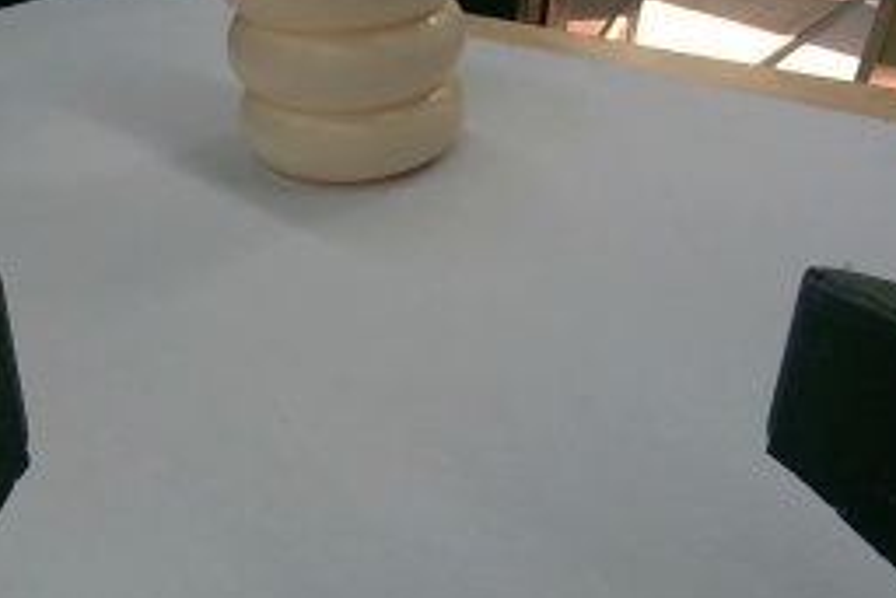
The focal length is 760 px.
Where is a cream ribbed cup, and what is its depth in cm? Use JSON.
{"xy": [351, 36], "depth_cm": 29.3}
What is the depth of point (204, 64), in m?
0.47
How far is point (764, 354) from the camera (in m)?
0.22
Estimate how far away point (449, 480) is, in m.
0.20
